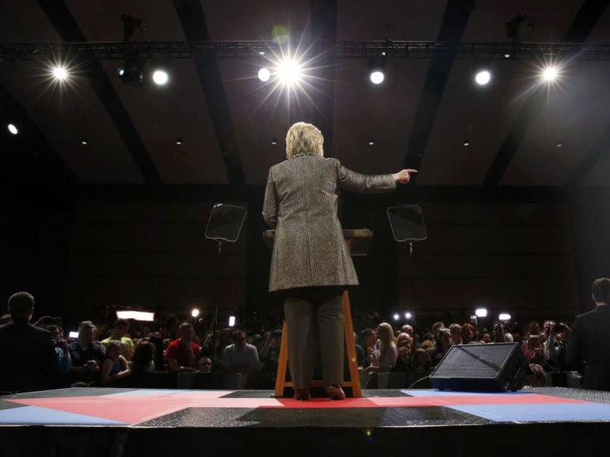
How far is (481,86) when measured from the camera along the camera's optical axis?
8.59 meters

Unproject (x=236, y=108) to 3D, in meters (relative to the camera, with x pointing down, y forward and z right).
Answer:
(-2.38, 9.32, -1.36)

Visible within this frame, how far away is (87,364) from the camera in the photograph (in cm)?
450

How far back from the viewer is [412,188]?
11.3 metres

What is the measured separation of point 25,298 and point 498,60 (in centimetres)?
797

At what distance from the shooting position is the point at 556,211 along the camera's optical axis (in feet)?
37.6

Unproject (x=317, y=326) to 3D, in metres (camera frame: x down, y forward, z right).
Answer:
(0.45, 2.17, 0.06)

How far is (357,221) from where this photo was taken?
39.1ft

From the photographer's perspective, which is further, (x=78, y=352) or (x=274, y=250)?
(x=78, y=352)

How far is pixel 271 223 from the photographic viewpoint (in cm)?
224

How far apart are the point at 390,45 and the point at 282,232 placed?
618cm

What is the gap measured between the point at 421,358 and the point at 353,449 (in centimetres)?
476

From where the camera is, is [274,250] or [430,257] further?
[430,257]

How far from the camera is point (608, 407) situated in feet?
4.81

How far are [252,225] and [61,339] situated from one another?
690 centimetres

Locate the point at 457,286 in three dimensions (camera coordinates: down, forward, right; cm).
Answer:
(142, 1137, 376)

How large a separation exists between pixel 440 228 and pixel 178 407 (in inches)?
422

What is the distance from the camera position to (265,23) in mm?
7652

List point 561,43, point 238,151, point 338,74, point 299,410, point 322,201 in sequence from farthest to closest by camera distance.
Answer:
point 238,151
point 338,74
point 561,43
point 322,201
point 299,410

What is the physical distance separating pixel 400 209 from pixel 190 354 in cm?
405

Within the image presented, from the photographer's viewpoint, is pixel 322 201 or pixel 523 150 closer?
pixel 322 201

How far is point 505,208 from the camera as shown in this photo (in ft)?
38.1

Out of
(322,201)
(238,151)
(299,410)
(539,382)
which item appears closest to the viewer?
(299,410)
